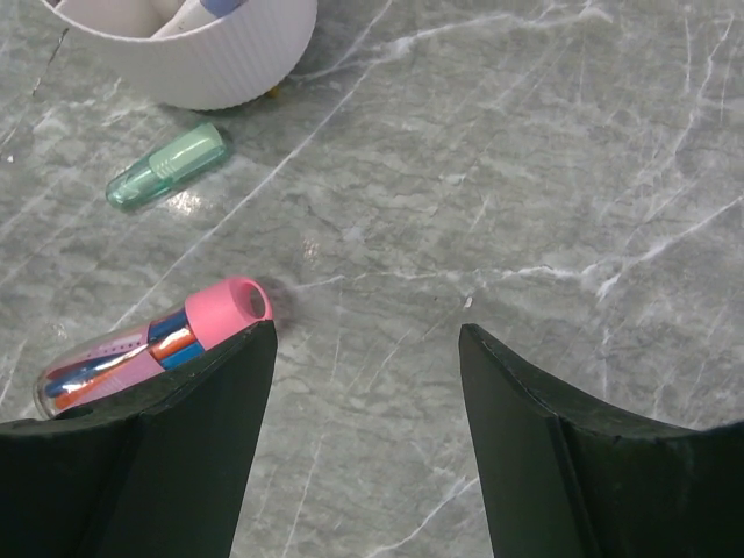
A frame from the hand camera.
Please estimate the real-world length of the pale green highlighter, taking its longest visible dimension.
8.5 cm
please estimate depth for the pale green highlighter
29.9 cm
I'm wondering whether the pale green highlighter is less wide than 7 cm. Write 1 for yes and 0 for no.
1
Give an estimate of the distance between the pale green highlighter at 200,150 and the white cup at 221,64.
6.8 cm
